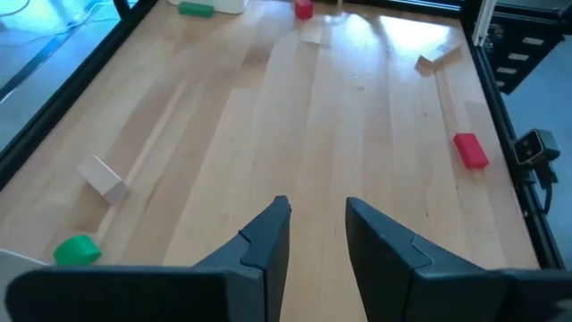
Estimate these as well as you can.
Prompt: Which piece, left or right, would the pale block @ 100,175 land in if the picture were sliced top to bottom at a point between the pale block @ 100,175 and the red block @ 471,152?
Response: left

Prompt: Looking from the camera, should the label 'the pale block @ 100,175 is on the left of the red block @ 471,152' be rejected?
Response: no

